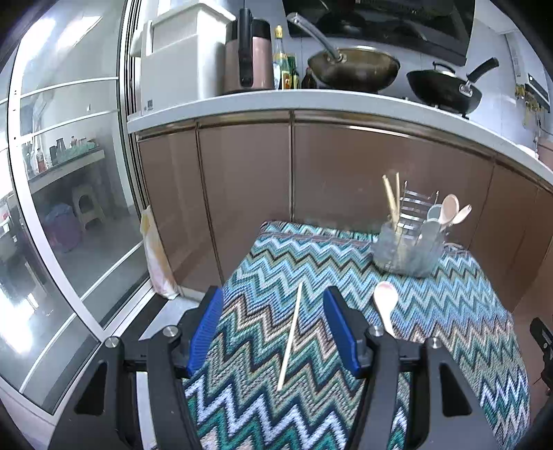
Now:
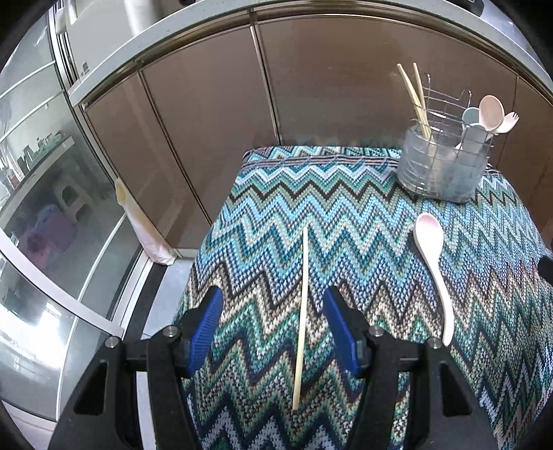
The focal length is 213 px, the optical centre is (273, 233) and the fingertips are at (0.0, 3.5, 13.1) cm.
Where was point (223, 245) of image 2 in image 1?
[244, 284]
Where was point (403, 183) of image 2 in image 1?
[376, 261]
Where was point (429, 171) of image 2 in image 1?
[394, 254]
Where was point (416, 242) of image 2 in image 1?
[374, 300]
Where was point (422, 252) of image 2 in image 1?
[377, 307]
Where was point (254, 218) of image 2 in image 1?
[266, 272]
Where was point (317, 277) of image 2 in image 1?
[304, 313]
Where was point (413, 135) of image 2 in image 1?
[385, 228]
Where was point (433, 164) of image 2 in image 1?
[398, 249]
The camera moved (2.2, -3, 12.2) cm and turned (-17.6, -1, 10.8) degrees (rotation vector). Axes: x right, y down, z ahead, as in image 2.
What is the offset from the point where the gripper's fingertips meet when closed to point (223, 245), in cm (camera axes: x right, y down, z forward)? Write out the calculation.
In image 1: (244, 284)
Lens distortion: small
Without the rotation = (244, 284) rotated by (17.6, 1, -10.8) degrees = (252, 222)
Shift in x = 252 - 223 = 29 px
Pixels from centre = 252 - 273 = -21 px
Depth = (focal length * move right - pixels from centre * move ahead) / shift = (213 * 2.2 - (-21) * 12.2) / 29 = (468.6 - (-256.2)) / 29 = 724.8 / 29 = 25.0 cm
Right of the camera = (x - centre x) * depth / focal length = (223 - 273) * 25.0 / 213 = -5.9 cm
Down from the camera = (y - centre y) * depth / focal length = (245 - 233) * 25.0 / 213 = 1.4 cm
From the fingertips = (right, down, depth) - fingertips = (-5.9, 1.4, 25.0) - (0.0, 3.5, 13.1) = (-5.9, -2.1, 11.9) cm
Would the fingertips close on that exact spot? no
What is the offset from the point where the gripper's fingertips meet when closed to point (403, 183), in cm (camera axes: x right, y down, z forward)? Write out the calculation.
In image 1: (376, 261)
Lens distortion: too large to triangulate
Estimated depth ~ 26.7 cm
Right of the camera ~ 19.3 cm
Down from the camera ~ -7.4 cm
From the fingertips = (right, down, depth) - fingertips = (19.3, -7.4, 26.7) - (0.0, 3.5, 13.1) = (19.3, -10.9, 13.6) cm
Would the fingertips close on that exact spot? no
